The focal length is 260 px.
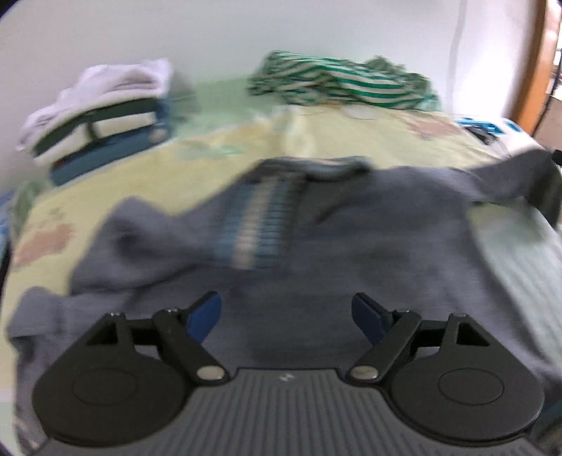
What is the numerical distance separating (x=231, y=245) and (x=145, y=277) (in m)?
0.07

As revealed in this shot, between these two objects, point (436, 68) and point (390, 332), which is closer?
point (390, 332)

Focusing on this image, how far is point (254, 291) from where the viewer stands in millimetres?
190

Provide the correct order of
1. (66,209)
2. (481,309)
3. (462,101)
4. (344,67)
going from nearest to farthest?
1. (481,309)
2. (66,209)
3. (344,67)
4. (462,101)

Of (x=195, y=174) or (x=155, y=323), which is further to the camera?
(x=195, y=174)

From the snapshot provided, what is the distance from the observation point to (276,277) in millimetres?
196

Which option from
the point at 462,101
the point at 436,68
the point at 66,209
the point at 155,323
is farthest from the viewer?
the point at 462,101

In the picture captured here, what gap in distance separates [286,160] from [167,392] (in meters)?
0.19

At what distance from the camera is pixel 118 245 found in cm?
16.4

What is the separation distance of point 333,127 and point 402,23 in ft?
1.58

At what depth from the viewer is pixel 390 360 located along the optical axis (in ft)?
0.21

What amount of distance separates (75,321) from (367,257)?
227 millimetres

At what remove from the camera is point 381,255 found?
20.4 cm

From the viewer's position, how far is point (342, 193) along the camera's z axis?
7.81 inches

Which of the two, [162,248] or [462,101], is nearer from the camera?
[162,248]

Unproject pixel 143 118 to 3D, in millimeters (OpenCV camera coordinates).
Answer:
(-206, -163, 302)

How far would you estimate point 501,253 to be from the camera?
20.9cm

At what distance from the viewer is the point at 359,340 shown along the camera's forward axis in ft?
0.54

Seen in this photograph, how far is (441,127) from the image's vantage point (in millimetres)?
378

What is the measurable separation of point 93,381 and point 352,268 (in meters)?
0.18

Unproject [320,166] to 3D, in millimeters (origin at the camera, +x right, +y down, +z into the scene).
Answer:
(25, -54, 207)

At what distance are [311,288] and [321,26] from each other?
58.6 centimetres

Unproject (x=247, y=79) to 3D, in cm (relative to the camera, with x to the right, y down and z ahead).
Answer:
(-9.3, -33.8, 49.9)
